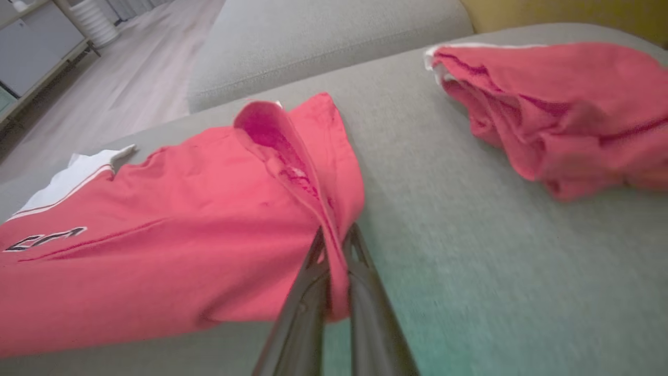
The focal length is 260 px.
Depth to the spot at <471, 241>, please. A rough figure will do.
0.15 m
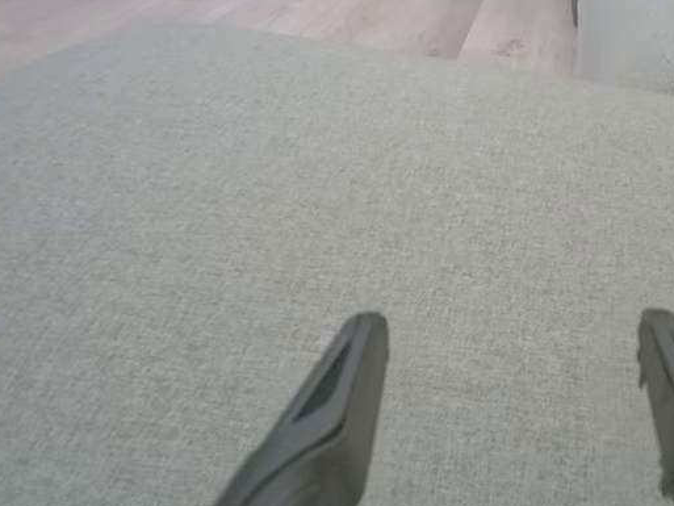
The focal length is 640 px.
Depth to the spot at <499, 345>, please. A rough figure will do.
0.22 m
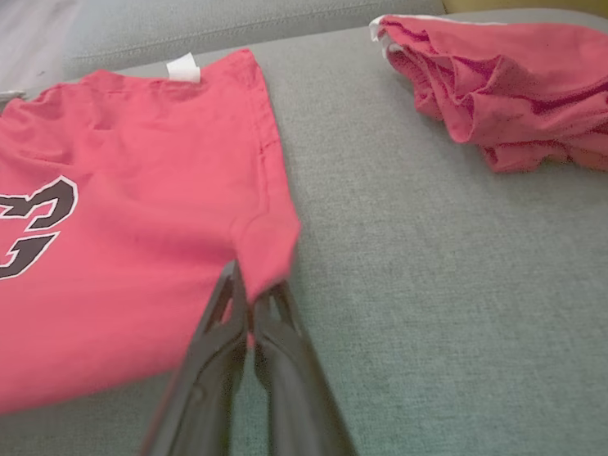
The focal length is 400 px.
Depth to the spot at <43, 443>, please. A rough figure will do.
0.16 m
